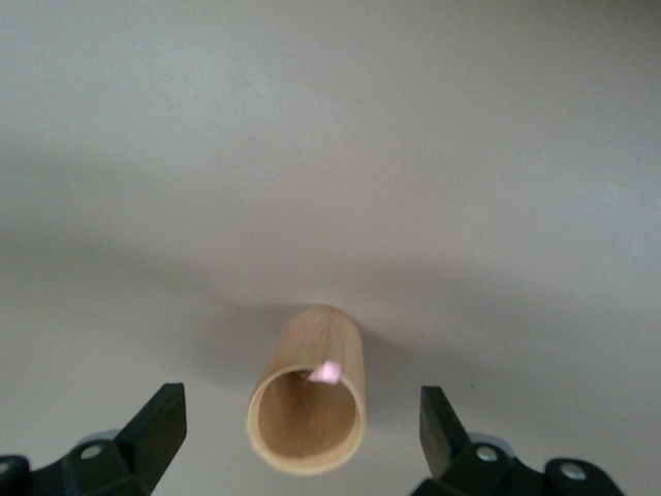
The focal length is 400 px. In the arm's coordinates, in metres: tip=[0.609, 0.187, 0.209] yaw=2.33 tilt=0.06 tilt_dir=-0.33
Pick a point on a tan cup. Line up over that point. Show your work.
Tan cup: at (304, 424)
Where the gripper would land: (332, 280)
Gap right in the image ≈ -0.019 m
Gap up in the image ≈ -0.099 m
Image right, in the arm's axes = (cos(yaw), sin(yaw)) = (cos(2.33), sin(2.33)) = (-0.688, 0.725)
Image up, in the arm's axes = (-sin(yaw), cos(yaw)) = (-0.725, -0.688)
Move = gap right × image right + gap up × image up = -0.019 × (-0.688, 0.725) + (-0.099) × (-0.725, -0.688) = (0.085, 0.054) m
Target = tip + move = (0.609, 0.187) + (0.085, 0.054) = (0.694, 0.241) m
Distance to move = √(0.085² + 0.054²) = 0.101 m
Lined up to begin with (within 0.02 m)? 0.101 ≥ 0.02, so no
